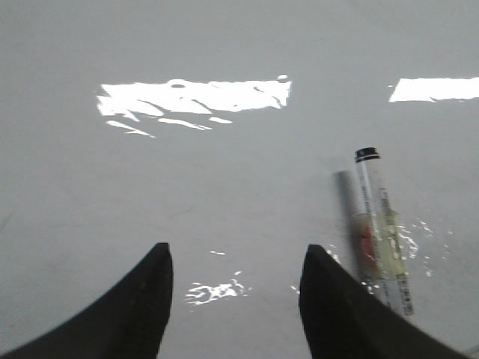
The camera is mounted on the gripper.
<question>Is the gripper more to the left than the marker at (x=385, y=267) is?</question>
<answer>Yes.</answer>
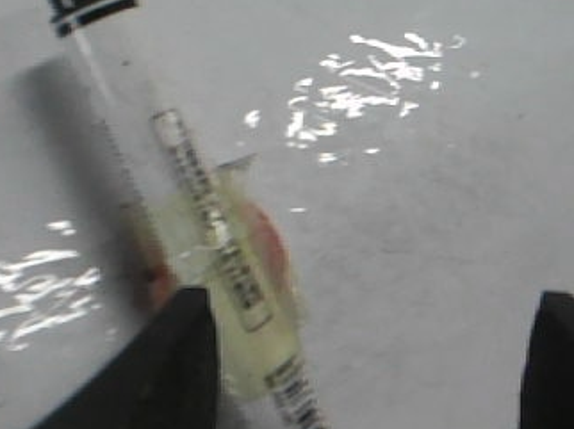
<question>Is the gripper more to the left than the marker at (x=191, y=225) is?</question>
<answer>No.</answer>
